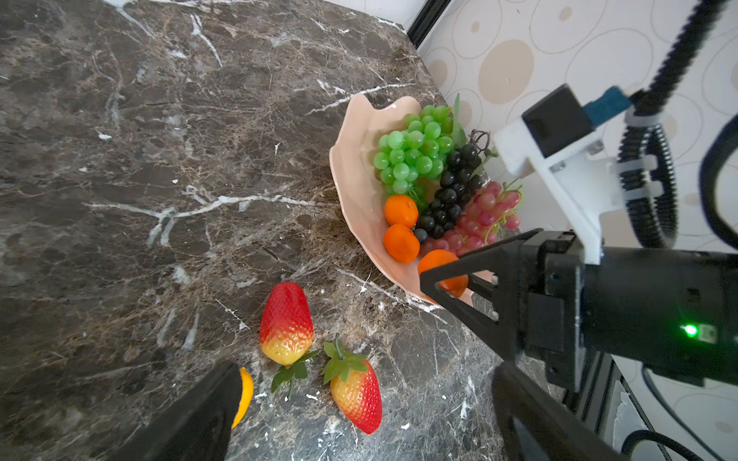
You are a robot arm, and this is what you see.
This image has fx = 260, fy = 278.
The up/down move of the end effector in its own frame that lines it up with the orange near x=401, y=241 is 46 millimetres down.
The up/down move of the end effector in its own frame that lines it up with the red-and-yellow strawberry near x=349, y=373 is 100 millimetres down.
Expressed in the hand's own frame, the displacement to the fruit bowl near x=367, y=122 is 6 millimetres right, 57 millimetres up and 268 millimetres forward.
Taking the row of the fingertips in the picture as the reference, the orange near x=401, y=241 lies above it.
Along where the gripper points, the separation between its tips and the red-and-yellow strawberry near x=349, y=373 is 75 millimetres.
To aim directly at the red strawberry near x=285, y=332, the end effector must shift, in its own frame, down.
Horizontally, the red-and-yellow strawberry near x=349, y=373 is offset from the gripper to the left.
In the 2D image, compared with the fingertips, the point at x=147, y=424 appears lower.
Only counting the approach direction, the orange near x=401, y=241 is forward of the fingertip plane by 179 millimetres.
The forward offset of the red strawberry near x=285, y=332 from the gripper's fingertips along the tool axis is 78 millimetres.
